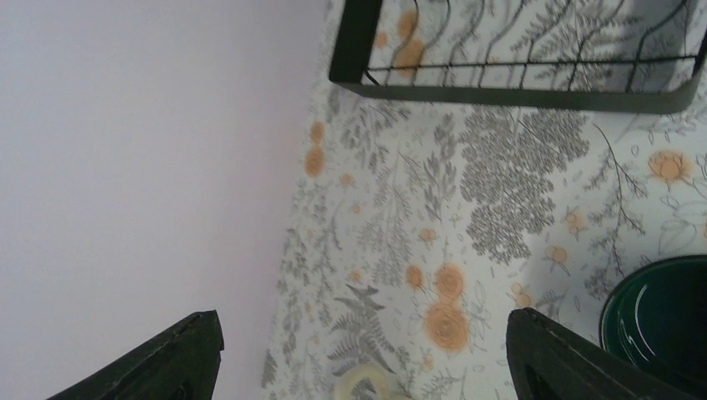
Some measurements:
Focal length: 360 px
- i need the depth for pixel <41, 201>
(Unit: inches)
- Roughly 12.3 inches from the viewpoint.
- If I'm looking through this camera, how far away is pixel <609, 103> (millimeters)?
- That's 236 millimeters.
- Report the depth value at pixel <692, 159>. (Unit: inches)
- 9.1 inches.
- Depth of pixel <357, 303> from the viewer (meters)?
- 0.416 meters or so.
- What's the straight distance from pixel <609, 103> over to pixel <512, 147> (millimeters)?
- 84 millimeters
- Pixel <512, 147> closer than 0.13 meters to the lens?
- No.
